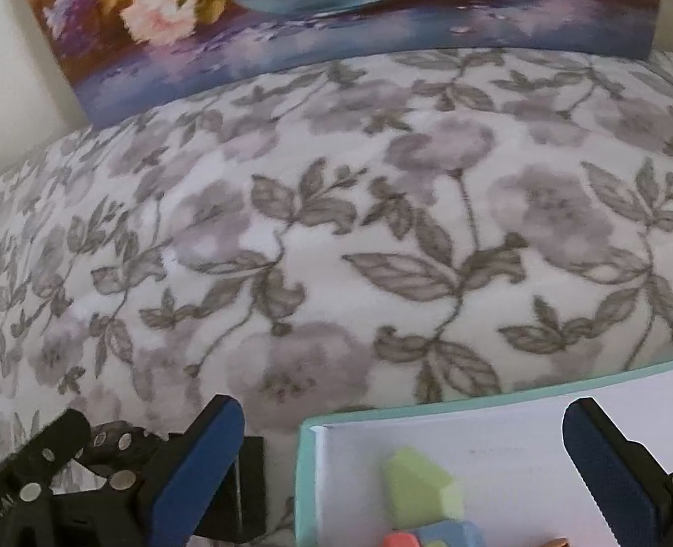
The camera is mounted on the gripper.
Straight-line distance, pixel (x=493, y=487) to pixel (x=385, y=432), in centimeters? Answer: About 5.4 centimeters
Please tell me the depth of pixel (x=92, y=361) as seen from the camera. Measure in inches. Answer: About 8.8 inches
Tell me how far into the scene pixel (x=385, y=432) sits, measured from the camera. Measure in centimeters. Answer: About 15.7 centimeters
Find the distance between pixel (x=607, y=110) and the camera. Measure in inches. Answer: About 8.2 inches
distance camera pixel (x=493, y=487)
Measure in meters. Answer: About 0.136 meters
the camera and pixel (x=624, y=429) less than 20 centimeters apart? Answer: Yes
